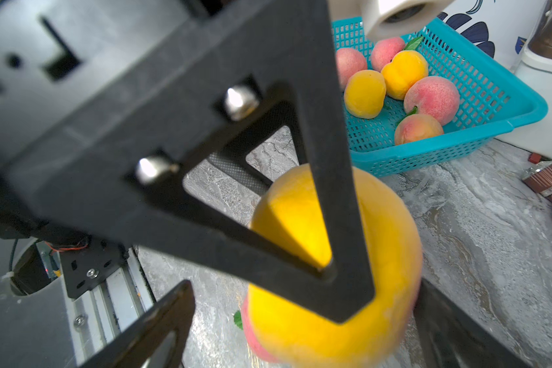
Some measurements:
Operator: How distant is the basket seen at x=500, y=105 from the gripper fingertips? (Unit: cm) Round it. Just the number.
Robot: 36
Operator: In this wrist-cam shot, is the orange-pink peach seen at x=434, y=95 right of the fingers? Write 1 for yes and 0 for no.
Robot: 1
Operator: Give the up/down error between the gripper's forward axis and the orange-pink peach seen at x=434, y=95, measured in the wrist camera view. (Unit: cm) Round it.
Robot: 3 up
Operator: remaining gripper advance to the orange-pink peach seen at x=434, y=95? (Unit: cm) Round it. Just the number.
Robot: 28
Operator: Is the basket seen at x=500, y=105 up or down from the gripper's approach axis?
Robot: up
